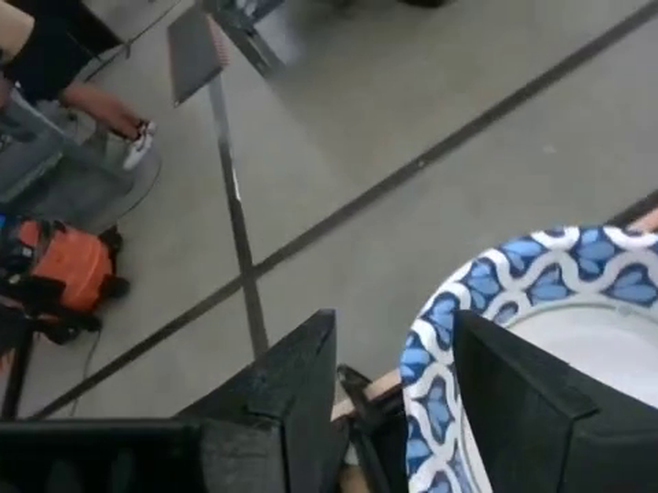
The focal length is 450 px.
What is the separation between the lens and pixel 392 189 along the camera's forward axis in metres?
1.751

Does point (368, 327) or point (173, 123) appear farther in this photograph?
point (173, 123)

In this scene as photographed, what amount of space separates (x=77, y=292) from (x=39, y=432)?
8.157 feet

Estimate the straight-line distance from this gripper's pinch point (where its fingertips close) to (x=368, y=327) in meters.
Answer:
1.432

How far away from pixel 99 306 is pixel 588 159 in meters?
2.382

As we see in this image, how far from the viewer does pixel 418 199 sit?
1.657 meters

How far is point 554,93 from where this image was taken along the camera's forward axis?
1.560m

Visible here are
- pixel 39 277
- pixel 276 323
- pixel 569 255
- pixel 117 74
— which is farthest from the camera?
pixel 117 74

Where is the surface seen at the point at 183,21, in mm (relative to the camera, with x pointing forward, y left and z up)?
(3862, 1239, 1922)

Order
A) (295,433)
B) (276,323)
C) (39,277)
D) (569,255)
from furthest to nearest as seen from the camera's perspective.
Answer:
(39,277) → (276,323) → (569,255) → (295,433)

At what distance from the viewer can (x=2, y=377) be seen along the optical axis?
95.27 inches

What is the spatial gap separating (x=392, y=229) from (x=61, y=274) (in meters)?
1.588

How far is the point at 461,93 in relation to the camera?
1798 millimetres

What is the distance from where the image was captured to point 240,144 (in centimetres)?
248.0

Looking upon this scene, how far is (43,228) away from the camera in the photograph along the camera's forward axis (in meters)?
2.204

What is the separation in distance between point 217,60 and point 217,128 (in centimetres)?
73.8

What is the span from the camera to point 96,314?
2.385m

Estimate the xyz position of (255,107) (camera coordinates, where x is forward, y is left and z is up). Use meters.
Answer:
(2.584, 0.417, 0.798)

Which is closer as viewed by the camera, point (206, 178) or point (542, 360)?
point (542, 360)

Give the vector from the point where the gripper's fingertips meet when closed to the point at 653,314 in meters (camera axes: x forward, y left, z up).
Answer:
(0.127, -0.165, -0.018)

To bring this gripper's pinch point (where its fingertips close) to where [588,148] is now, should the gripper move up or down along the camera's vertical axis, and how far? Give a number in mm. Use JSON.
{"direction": "up", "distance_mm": 340}

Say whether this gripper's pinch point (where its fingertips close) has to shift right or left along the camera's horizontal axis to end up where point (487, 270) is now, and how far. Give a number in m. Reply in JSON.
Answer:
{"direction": "right", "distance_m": 0.066}

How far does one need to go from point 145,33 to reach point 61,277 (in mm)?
3015

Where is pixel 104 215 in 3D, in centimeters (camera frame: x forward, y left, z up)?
(289.2, 141.6, 19.5)

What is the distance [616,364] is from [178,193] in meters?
2.562

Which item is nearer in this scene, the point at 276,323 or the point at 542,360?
the point at 542,360

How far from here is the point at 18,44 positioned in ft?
7.893
